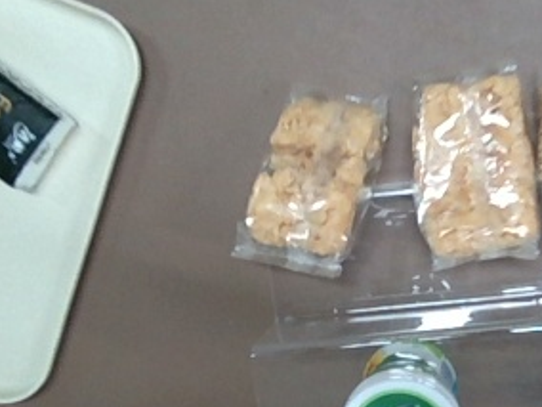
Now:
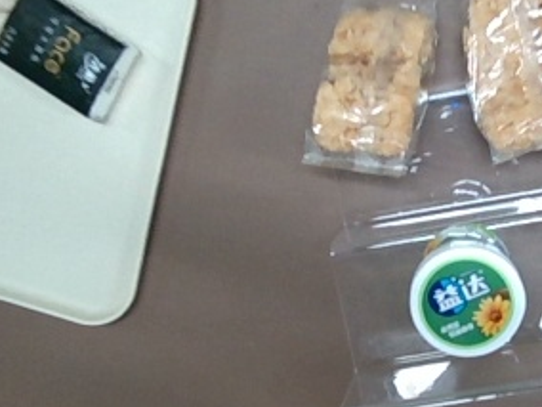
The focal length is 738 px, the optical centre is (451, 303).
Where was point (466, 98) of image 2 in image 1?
[411, 198]
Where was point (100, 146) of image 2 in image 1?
[24, 216]
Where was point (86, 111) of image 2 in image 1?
[11, 181]
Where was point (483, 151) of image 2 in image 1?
[425, 254]
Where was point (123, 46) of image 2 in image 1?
[57, 118]
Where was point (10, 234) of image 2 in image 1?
out of view
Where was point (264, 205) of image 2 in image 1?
[195, 290]
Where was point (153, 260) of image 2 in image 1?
[72, 339]
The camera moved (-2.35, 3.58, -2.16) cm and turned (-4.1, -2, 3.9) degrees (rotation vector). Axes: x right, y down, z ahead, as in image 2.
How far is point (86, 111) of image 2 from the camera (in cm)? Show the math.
In image 1: (11, 181)
Lens distortion: small
Without the rotation = (11, 181) rotated by (4.1, 2, -3.9) degrees = (31, 158)
Parallax in x = 31 - 86 = -55 px
Pixels from centre = 31 - 451 = -420 px
Depth = (focal length * move right - pixels from centre * move ahead) / parallax = (738 * (-2.35) - (-420) * (-2.16)) / (-55) = (-1734.3 - 907.2) / (-55) = -2641.5 / (-55) = 48.0 cm
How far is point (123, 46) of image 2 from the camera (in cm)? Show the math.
In image 1: (57, 118)
Lens distortion: small
Without the rotation = (57, 118) rotated by (4.1, 2, -3.9) degrees = (69, 91)
Parallax in x = 69 - 123 = -54 px
Pixels from centre = 69 - 451 = -382 px
Depth = (focal length * move right - pixels from centre * move ahead) / parallax = (738 * (-2.35) - (-382) * (-2.16)) / (-54) = (-1734.3 - 825.12) / (-54) = -2559.42 / (-54) = 47.4 cm
